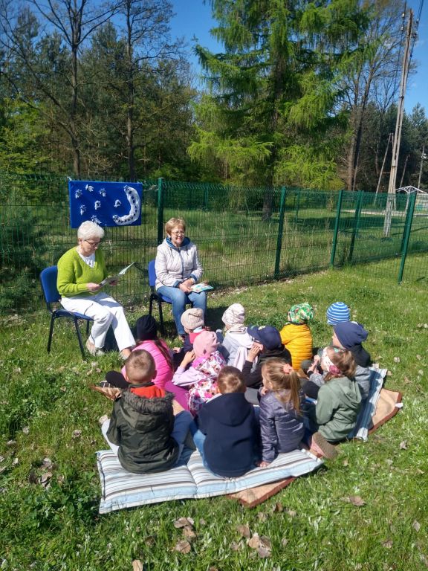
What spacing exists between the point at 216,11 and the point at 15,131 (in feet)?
32.0

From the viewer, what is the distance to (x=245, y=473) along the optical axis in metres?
3.03

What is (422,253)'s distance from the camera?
44.3ft

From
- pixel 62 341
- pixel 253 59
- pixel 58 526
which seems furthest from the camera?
pixel 253 59

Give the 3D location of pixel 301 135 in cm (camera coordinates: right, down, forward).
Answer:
(379, -650, 1828)

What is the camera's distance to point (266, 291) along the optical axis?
830cm

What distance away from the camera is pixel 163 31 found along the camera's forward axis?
19969mm

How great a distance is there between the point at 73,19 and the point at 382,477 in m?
17.4

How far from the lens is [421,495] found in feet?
9.73

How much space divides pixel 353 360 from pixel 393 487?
0.95m

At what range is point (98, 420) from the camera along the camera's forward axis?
12.2 ft

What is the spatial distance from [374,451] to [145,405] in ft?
6.48

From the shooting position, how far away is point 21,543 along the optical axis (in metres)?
2.45

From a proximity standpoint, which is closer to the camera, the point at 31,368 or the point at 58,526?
the point at 58,526

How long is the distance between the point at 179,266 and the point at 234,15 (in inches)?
630

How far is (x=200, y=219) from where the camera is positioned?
24.3 ft

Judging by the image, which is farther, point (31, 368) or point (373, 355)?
point (373, 355)

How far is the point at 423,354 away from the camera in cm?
544

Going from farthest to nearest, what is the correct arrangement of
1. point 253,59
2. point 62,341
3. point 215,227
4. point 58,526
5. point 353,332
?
point 253,59 → point 215,227 → point 62,341 → point 353,332 → point 58,526

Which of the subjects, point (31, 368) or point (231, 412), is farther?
point (31, 368)

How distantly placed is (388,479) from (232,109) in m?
17.4

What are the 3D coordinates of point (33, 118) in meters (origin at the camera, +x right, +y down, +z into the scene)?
(-7.95, -7.33, 18.50)

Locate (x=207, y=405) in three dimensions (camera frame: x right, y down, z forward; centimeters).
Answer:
(-5, 88, 309)
